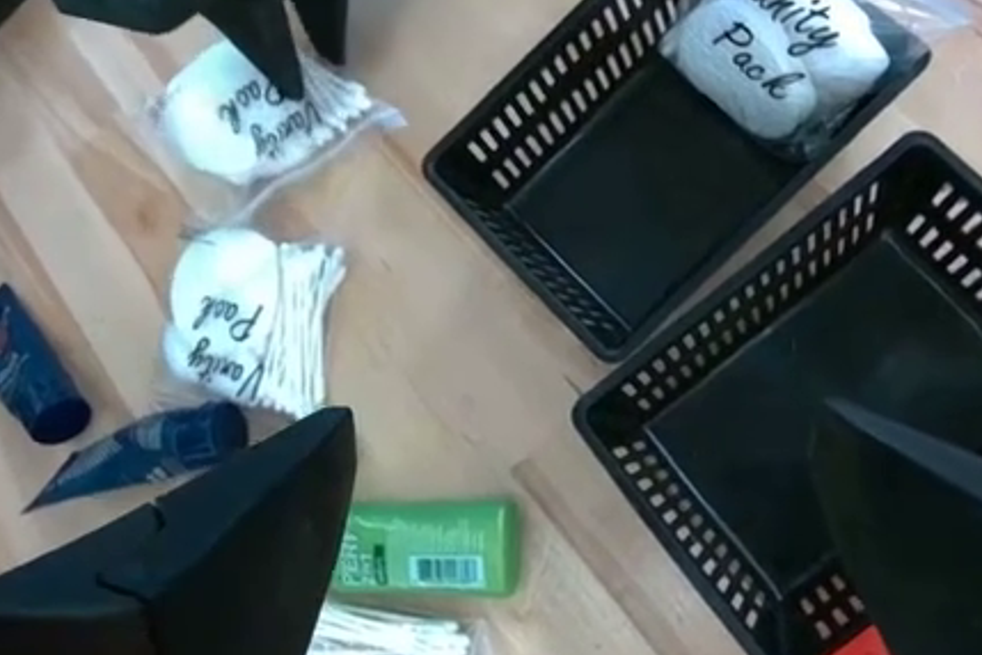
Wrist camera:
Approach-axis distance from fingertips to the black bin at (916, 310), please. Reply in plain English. About 172 millimetres, forward only.
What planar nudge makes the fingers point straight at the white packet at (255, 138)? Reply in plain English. 141 millimetres left and 12 millimetres up.
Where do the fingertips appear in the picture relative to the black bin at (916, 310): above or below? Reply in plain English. In the picture, the fingertips are below the black bin at (916, 310).
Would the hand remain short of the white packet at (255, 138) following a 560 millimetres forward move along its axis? No.
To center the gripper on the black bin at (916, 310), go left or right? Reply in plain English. Should be right.
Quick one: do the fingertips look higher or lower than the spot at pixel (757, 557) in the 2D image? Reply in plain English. The fingertips are higher in the 2D image.
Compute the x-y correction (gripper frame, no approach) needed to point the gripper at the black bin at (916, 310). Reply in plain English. Move the gripper 137 millimetres right and 41 millimetres down.
